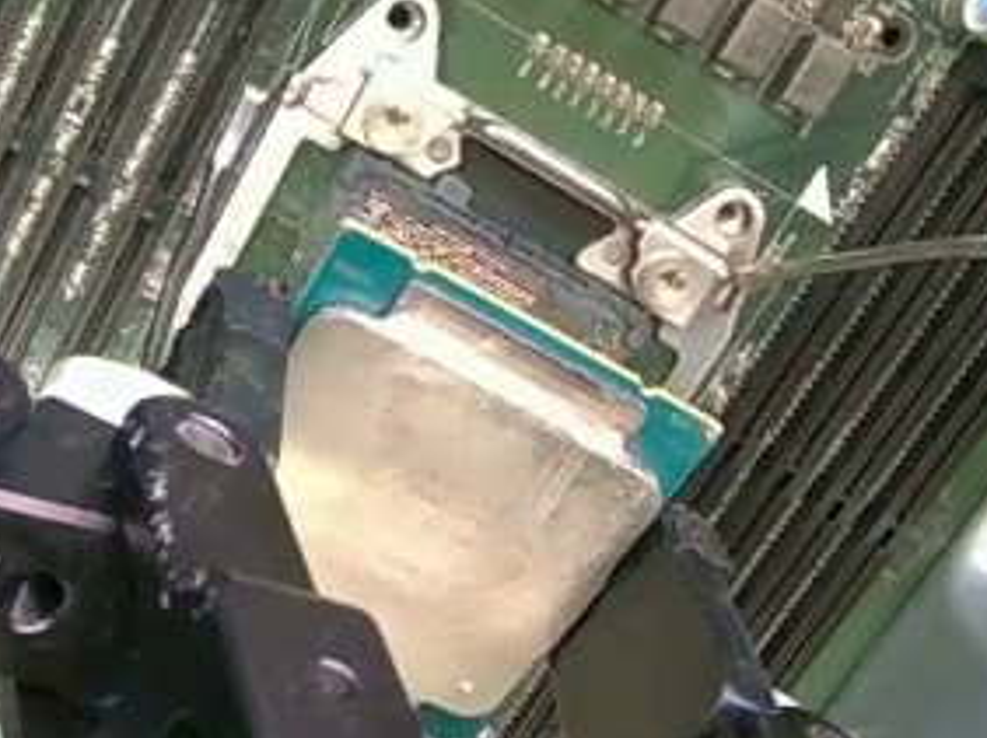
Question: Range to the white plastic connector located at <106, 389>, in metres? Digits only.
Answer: 0.120

